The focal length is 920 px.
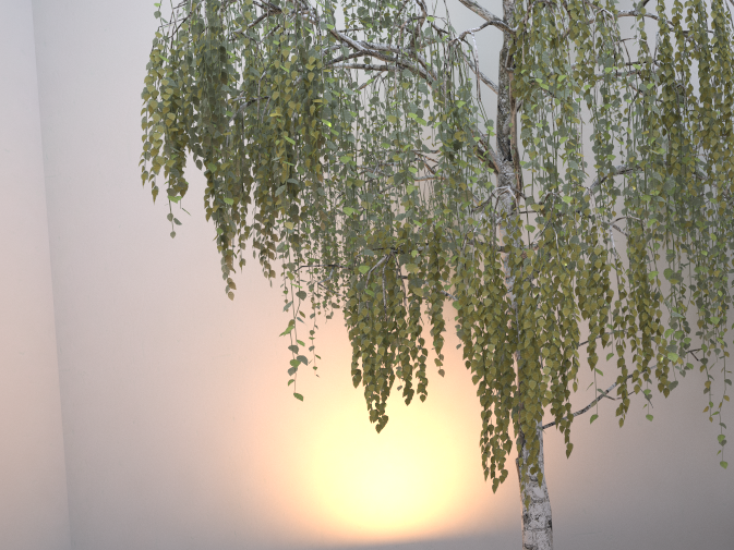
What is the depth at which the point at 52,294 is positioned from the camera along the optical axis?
4873mm

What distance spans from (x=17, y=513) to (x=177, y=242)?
131cm

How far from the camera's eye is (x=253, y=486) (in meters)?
4.35

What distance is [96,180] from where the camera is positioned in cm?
481

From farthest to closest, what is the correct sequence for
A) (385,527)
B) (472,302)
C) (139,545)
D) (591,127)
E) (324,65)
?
(139,545)
(385,527)
(591,127)
(324,65)
(472,302)

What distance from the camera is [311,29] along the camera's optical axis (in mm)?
2582

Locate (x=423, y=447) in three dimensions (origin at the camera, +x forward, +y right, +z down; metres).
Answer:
(4.00, 0.23, 0.73)

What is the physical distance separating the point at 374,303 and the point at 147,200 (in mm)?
2369

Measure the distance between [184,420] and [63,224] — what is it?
1.07m

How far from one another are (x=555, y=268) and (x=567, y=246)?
0.27 meters

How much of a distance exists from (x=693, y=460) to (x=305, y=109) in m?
2.02

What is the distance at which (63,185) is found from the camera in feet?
16.0

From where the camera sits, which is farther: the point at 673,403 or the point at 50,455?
the point at 50,455

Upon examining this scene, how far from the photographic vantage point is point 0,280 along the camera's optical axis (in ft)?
15.3

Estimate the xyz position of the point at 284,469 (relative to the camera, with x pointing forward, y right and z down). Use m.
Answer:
(4.29, -0.34, 0.85)

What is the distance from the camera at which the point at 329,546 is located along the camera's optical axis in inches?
164

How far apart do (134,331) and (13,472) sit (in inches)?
29.0

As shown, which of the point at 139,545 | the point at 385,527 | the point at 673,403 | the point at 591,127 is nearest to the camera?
the point at 673,403

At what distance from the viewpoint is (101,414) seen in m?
4.72

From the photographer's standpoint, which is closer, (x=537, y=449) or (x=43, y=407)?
(x=537, y=449)

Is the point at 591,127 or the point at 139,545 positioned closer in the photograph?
the point at 591,127

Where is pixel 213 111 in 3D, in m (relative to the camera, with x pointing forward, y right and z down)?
(2.78, -0.39, -0.43)

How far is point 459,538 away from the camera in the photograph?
12.8 feet
